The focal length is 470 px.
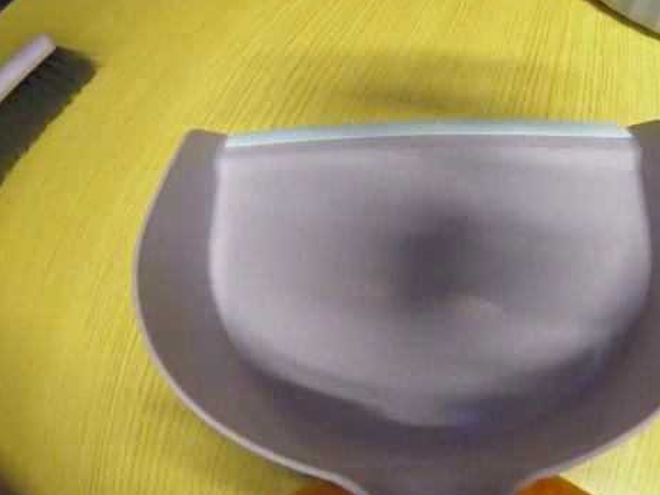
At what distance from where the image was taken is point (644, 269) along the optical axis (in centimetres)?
13.5

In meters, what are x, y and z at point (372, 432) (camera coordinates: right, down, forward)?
(0.012, 0.070, 0.141)

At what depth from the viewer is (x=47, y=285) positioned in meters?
0.195

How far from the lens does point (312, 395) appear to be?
15.2 centimetres

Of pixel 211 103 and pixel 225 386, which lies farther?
pixel 211 103

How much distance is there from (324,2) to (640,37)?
174mm

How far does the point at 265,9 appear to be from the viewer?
0.755 ft

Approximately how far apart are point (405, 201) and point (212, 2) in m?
0.208

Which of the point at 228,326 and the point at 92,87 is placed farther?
the point at 92,87

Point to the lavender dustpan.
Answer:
[434, 279]

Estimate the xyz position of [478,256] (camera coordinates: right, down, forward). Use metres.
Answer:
(0.052, 0.004, 0.154)

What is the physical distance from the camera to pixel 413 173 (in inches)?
6.48

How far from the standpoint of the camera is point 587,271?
0.142 m

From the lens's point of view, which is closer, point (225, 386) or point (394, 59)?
point (225, 386)

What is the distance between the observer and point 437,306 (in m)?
0.153

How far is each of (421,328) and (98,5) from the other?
0.372 metres

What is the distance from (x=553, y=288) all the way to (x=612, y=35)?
16.2 centimetres

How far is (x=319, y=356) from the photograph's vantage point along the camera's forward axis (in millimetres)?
157
